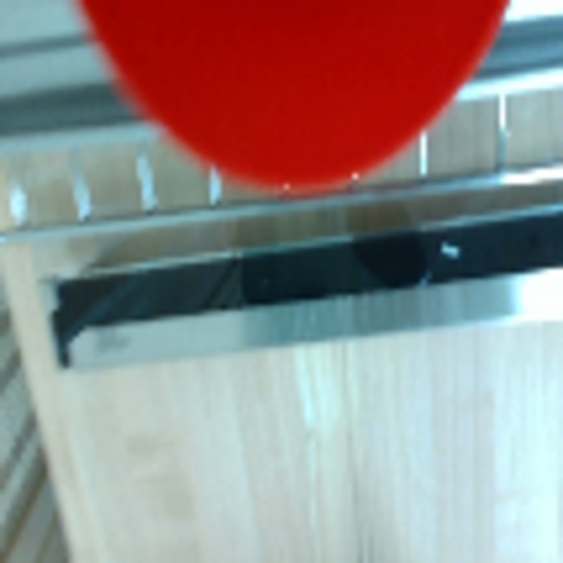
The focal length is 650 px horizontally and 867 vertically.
[request] How far off is the point at (92,391) from whoever took this picture? Roughly is fine. Reply in plain English.
[reply] The point at (92,391) sits about 357 mm away.
[request] The point at (470,476) — depth? Roughly is fine. Reply in plain English.
[reply] Maybe 339 mm.
[request] distance camera the point at (555,349)
Roughly is fine. Reply in plain English.
[reply] The camera is 309 mm from the point at (555,349).
[request] How far does the point at (481,481) sit from the point at (534,560)? Roughly is fine. Reply in plain English.
[reply] 48 mm
[request] What distance is there between the point at (92,391) and the point at (470,476)? Roughly is fine. Reply in plain English.
[reply] Around 204 mm, point to point.
[request] How far is the point at (534,560) from me, looking through this camera? Roughly is fine. Reply in plain English.
[reply] The point at (534,560) sits about 352 mm away.
